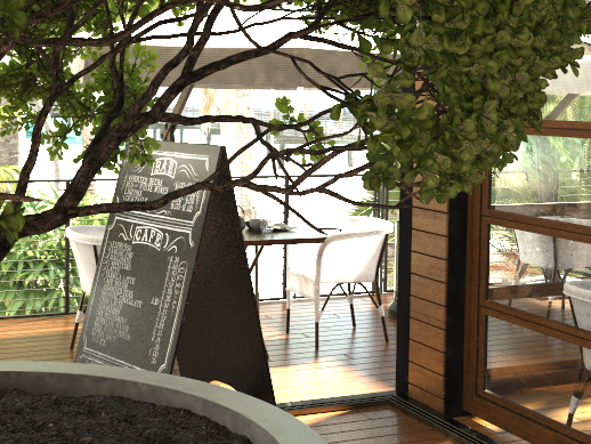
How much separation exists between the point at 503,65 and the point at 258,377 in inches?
151

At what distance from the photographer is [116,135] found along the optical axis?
79.0 inches

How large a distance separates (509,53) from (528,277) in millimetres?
3838

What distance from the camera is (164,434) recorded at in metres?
2.40

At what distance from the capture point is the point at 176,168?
4.65 meters

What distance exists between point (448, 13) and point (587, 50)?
3.61 meters

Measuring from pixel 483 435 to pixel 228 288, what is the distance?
139 cm

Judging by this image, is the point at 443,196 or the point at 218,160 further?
the point at 218,160

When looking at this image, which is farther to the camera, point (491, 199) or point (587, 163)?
point (491, 199)

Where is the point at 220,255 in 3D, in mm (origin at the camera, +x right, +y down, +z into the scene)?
(-351, 153, 4747)

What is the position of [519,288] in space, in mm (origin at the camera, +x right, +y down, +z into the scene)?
(1050, 305, 4903)

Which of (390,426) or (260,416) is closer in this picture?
(260,416)

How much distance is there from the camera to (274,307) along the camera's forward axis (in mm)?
7815

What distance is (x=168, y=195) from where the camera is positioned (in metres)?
1.98

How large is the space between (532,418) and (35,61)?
2.98 metres

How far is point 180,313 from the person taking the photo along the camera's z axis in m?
4.42

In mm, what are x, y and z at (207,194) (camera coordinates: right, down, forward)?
(-390, -121, 4446)

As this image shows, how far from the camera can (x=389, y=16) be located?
3.47 ft

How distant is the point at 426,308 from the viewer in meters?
5.35

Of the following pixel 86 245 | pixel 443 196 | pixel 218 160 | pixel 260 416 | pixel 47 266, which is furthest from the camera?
pixel 47 266

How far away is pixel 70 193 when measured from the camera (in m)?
1.97

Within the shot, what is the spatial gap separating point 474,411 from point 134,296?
1.82 metres

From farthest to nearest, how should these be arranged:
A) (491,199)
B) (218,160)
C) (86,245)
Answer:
(86,245), (491,199), (218,160)
